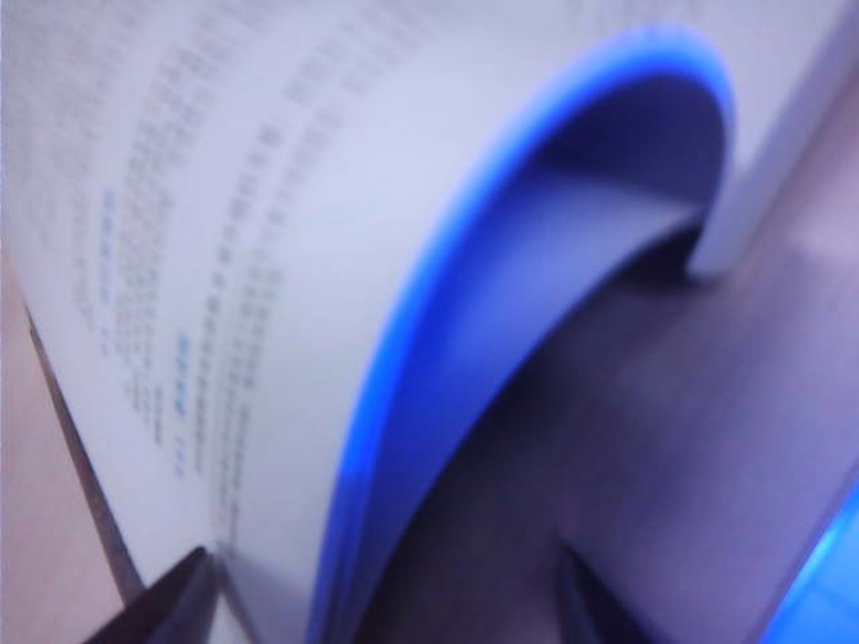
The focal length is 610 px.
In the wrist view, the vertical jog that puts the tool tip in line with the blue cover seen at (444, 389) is 3.5 cm up.
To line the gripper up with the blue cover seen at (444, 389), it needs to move 1.0 cm to the right.
